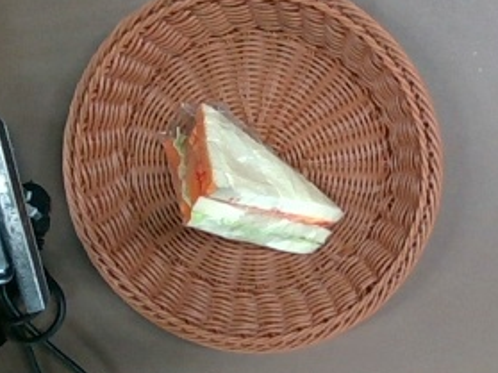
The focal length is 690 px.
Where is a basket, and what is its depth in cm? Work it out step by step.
Pixel: (273, 47)
Opposite edges: (65, 164), (441, 164)
Size in pixels = 441 - 65 = 376 px
Real size ≈ 28.8 cm
Depth = focal length × real size / size in pixels = 690 × 28.8 / 376 = 52.9 cm
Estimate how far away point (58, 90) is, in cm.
57.0
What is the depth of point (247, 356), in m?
0.62
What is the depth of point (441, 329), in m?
0.62
